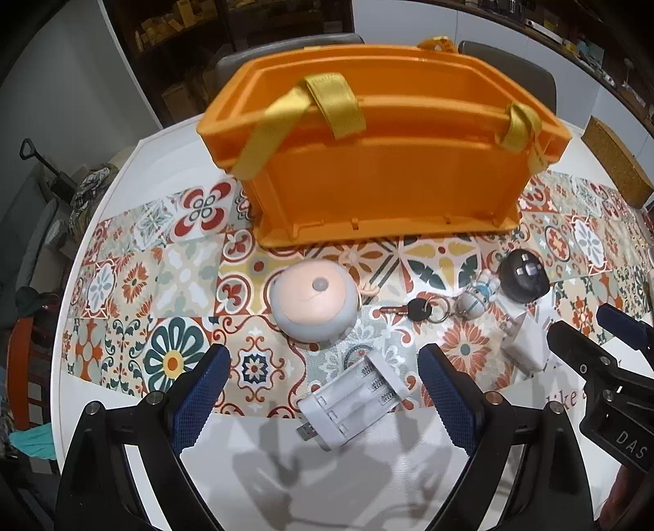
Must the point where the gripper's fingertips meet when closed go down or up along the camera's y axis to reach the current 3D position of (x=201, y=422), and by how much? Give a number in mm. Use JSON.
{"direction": "down", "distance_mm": 20}

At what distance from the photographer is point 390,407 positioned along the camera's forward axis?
16.9 cm

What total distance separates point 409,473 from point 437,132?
0.824ft

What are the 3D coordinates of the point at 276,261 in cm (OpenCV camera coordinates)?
(-4.7, -1.6, 24.4)

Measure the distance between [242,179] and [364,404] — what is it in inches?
7.55

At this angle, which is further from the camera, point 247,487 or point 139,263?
point 139,263

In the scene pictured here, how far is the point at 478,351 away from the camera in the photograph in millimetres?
183

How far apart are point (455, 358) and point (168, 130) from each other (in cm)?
70.8

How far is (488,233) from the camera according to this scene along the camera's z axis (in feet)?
0.76

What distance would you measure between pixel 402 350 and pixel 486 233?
0.533 feet

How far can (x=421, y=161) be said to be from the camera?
0.16 meters

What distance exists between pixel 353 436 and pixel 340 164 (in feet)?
0.66

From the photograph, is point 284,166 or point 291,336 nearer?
point 284,166

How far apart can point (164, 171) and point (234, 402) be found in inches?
15.98

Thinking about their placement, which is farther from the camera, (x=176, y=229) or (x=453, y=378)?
(x=176, y=229)

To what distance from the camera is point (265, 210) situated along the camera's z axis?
0.21 m

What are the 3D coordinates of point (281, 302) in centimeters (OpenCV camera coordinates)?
(-3.3, 1.9, 19.3)

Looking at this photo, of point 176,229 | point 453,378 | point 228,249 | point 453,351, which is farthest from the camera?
point 176,229

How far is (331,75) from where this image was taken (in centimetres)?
10.5

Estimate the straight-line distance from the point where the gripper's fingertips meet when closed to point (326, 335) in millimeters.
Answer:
57

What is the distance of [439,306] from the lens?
205mm

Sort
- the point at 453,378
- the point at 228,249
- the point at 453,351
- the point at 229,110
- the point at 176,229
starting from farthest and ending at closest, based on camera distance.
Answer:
the point at 176,229, the point at 228,249, the point at 453,351, the point at 229,110, the point at 453,378

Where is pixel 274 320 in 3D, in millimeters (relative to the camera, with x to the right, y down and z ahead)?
(-44, 38, 218)

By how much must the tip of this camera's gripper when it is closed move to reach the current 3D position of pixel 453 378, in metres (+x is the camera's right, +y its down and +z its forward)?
(0.049, 0.003, -0.051)

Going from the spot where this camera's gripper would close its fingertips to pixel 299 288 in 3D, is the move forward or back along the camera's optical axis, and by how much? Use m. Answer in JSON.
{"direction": "forward", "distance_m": 0.062}

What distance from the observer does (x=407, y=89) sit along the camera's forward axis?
23.3 cm

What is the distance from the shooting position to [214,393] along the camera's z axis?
0.09 metres
